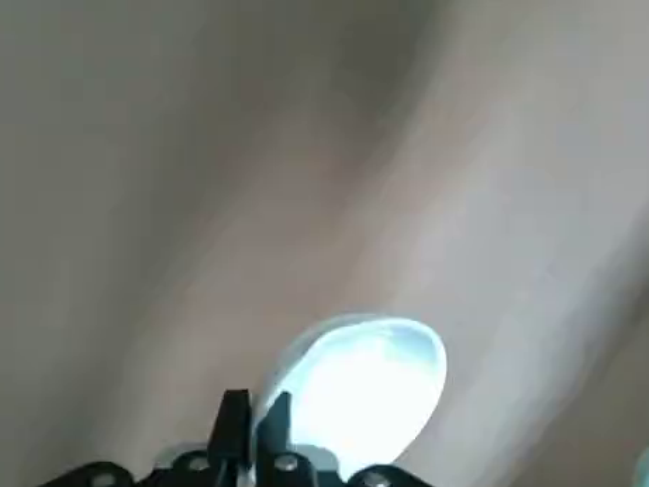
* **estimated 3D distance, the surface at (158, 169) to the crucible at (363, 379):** 19 cm.
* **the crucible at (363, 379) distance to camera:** 16 cm.
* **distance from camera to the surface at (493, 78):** 37 cm.
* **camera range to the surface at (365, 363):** 15 cm.
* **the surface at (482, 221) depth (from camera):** 43 cm.
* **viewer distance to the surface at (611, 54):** 42 cm.
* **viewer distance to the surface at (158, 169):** 29 cm.
